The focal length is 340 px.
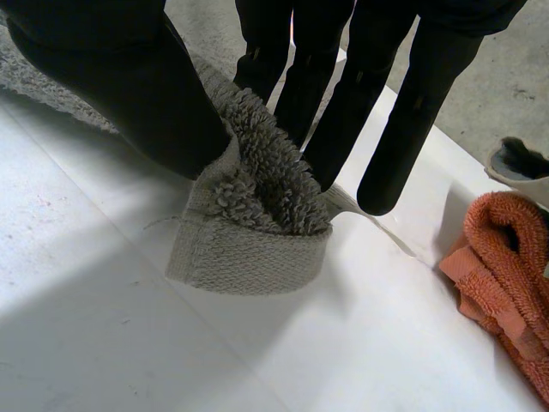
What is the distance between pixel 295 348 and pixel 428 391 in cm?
7.7

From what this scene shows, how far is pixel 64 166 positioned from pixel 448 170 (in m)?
0.404

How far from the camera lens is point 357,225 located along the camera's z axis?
229 mm

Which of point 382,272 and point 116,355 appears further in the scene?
point 382,272

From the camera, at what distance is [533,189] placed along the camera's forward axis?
7.16 inches

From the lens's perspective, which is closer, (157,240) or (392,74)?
(157,240)

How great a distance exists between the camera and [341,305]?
0.174 m

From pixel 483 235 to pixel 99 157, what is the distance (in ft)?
0.753

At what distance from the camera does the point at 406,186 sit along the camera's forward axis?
31.2cm

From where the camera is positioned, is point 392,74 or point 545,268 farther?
point 392,74

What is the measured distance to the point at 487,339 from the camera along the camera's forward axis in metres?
0.217

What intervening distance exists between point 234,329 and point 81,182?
0.091m

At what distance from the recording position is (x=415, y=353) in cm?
17.7

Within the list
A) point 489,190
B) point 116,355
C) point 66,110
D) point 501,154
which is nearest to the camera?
point 116,355

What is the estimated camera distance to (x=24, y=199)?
0.424 feet

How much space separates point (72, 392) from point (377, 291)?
0.154 metres

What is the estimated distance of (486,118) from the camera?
0.518 metres

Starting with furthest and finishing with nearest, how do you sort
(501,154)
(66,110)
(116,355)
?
(501,154), (66,110), (116,355)

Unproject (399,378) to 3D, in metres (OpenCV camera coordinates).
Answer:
(0.061, 0.084, 0.161)

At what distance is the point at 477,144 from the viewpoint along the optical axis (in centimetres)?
53.7

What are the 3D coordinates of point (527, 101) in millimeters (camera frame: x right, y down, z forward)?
(371, -147, 486)

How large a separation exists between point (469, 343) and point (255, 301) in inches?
5.77

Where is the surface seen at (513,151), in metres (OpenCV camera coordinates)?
(0.210, -0.045, 0.291)
